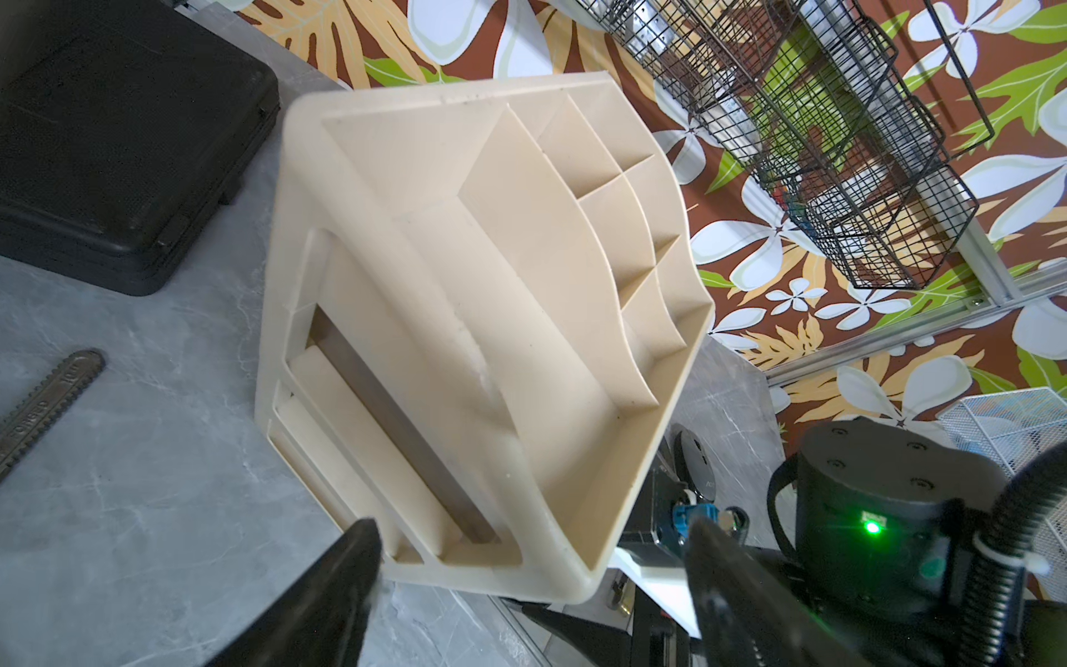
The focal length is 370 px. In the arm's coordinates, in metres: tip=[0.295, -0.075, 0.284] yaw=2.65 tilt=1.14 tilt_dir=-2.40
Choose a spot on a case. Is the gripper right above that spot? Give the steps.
Case: at (115, 145)
Going straight down, the gripper lands at: (321, 570)
Gap right in the picture ≈ -0.208 m
Gap up in the picture ≈ 0.234 m
Picture right, in the arm's axes = (cos(yaw), sin(yaw)) = (cos(2.65), sin(2.65)) = (-0.882, 0.472)
Picture up, in the arm's axes = (-sin(yaw), cos(yaw)) = (-0.472, -0.882)
Move = gap right * picture right + gap up * picture up = -0.208 * (-0.882, 0.472) + 0.234 * (-0.472, -0.882) = (0.073, -0.305) m
Goal = tip + move = (0.295, -0.075) + (0.073, -0.305) = (0.368, -0.380) m
Length of the move = sqrt(0.073^2 + (-0.305)^2) = 0.314 m
Lined up (within 0.02 m)? 0.314 >= 0.02, so no
